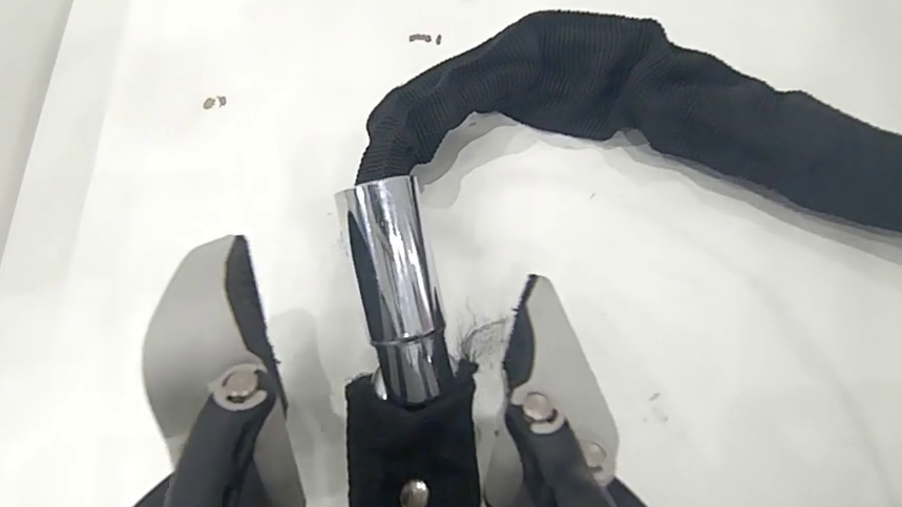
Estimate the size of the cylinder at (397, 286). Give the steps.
Actual size ≈ 5.0 cm
Edge pixels: (374, 180), (424, 403)
Size in the image = √((424 - 374)² + (403 - 180)²) = 229 px
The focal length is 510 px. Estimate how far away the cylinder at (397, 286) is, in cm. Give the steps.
Distance = focal length × actual size / size in the image = 510 × 5.0 / 229 = 11.1 cm
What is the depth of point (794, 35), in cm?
15.1
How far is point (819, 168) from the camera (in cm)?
12.0
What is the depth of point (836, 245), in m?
0.125
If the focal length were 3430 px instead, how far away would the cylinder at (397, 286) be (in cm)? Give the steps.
Distance = focal length × actual size / size in the image = 3430 × 5.0 / 229 = 74.9 cm
